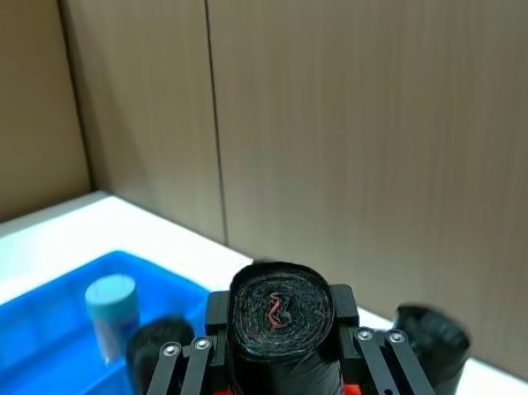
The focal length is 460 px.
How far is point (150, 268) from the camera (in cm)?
51.8
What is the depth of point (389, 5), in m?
0.424
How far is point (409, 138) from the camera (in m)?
0.447
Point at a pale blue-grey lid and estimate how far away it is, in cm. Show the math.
Position in the image: (112, 297)
Edges: (85, 297), (136, 297)
Size in pixels = 136 − 85 = 51 px
True size ≈ 4.9 cm
Distance = focal length × true size / size in pixels = 460 × 4.9 / 51 = 44.2 cm
